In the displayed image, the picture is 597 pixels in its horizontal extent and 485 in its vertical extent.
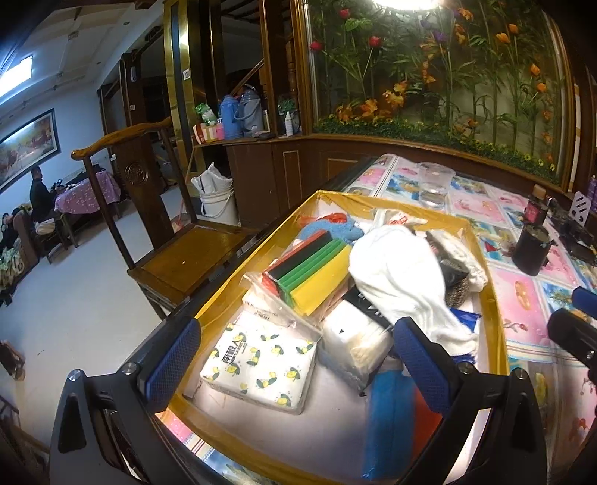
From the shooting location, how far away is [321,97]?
1275 millimetres

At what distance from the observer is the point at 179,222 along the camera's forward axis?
200.3 cm

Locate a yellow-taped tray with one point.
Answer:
[492, 283]

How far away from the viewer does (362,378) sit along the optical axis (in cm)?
12.0

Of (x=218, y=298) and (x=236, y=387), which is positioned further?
(x=218, y=298)

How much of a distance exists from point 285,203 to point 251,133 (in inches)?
23.07

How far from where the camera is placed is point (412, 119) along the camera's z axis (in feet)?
3.559

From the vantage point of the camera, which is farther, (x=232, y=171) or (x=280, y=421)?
(x=232, y=171)

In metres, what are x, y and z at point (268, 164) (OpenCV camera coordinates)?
(-0.197, -0.589, 1.472)

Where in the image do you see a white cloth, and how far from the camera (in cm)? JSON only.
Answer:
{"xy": [399, 276], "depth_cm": 12.8}

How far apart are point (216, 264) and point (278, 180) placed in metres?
0.974

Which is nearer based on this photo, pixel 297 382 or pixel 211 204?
pixel 297 382

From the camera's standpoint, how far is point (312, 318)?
0.520 ft

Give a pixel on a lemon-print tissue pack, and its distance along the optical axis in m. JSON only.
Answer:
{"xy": [261, 364], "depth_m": 0.142}

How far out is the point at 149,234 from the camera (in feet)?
2.557

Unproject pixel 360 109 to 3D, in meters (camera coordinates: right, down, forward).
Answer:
(0.387, -0.870, 1.183)

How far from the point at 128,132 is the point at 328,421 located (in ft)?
3.190

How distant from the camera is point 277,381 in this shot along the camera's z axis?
0.432 ft

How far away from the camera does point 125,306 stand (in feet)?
3.959

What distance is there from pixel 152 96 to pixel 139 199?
3.337 metres
